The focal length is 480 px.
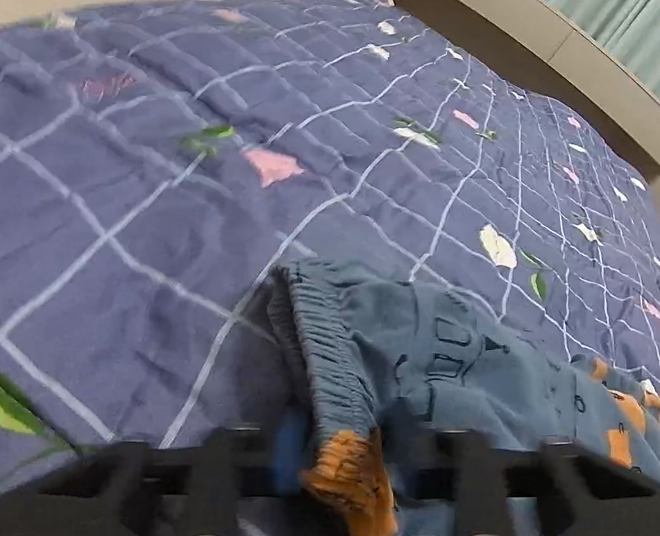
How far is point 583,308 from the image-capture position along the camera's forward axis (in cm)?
39.8

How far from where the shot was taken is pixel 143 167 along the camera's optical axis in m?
0.232

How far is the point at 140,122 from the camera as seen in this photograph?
0.258 meters

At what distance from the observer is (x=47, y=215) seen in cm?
17.7

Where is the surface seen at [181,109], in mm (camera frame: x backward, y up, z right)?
(-292, 104, -97)

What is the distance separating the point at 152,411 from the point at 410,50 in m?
0.826

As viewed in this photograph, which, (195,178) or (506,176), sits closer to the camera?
(195,178)

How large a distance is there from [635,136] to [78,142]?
202.1 centimetres

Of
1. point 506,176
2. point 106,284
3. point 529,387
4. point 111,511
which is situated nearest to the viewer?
point 111,511

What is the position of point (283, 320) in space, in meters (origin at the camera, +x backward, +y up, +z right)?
(-0.189, -0.021, -0.019)

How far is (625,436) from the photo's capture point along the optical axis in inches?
9.03

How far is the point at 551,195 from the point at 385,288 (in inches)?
20.03

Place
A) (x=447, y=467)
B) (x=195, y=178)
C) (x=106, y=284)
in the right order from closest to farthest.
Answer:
(x=447, y=467) < (x=106, y=284) < (x=195, y=178)

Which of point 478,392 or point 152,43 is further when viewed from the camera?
point 152,43

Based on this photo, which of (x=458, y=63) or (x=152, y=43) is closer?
(x=152, y=43)

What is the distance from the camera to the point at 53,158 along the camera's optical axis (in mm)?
198

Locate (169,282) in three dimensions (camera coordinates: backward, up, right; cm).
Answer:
(-19.2, -0.6, -6.7)

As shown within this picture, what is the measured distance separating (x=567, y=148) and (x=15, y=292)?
3.496 ft

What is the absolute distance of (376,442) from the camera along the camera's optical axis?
13.8 centimetres

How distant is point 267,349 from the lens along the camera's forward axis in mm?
187

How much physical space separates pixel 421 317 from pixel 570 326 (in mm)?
238

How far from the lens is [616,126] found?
169.8 cm

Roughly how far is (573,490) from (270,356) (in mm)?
134
